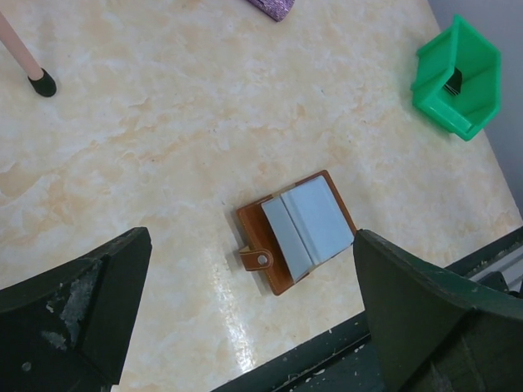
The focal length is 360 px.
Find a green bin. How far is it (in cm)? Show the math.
Position in the image: (480, 69)
Opposite edges: (422, 47), (496, 114)
Apparent span = sqrt((496 - 422)^2 + (114 - 47)^2) = 100 px
Actual span: about 17.6 cm
Distance = focal length * actual span / apparent span = 360 * 17.6 / 100 = 63.4 cm
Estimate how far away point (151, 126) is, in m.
0.395
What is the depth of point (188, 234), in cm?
38.1
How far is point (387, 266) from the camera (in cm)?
11.1
